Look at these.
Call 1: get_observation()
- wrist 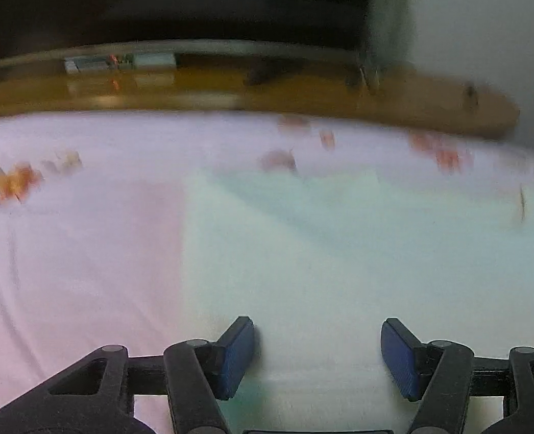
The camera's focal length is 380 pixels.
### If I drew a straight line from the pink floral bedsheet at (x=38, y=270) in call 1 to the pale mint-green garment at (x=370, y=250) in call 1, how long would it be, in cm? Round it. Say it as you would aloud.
nineteen centimetres

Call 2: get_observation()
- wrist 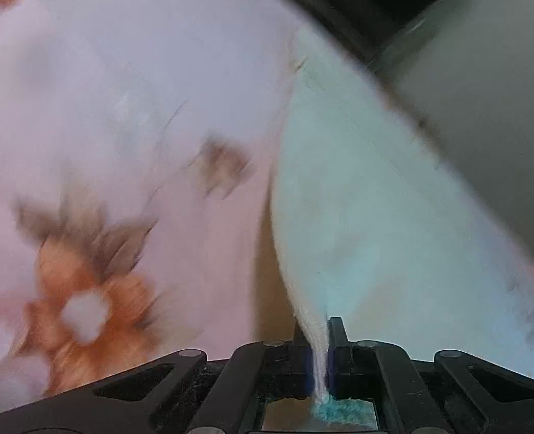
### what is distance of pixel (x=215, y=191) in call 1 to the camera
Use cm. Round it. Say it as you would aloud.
twenty-five centimetres

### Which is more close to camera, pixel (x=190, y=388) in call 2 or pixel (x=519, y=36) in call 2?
pixel (x=190, y=388) in call 2

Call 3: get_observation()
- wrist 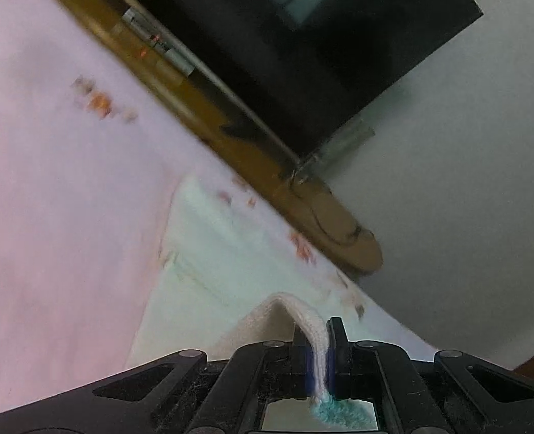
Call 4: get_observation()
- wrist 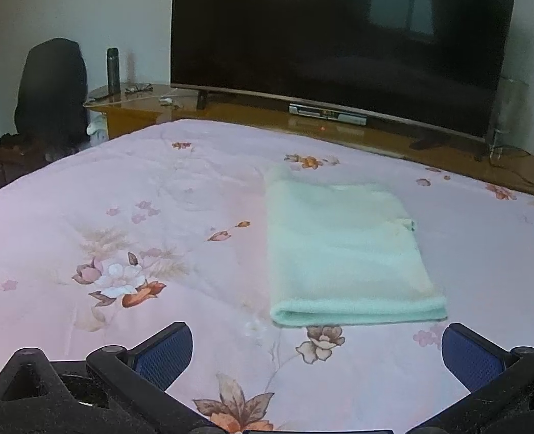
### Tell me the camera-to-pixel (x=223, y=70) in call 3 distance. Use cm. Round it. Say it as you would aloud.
ninety-five centimetres

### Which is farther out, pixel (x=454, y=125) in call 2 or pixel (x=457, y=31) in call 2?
pixel (x=454, y=125) in call 2

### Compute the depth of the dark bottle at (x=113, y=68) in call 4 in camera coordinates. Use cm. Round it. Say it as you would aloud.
one hundred sixty-four centimetres

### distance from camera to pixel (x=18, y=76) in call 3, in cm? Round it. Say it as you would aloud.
thirty centimetres

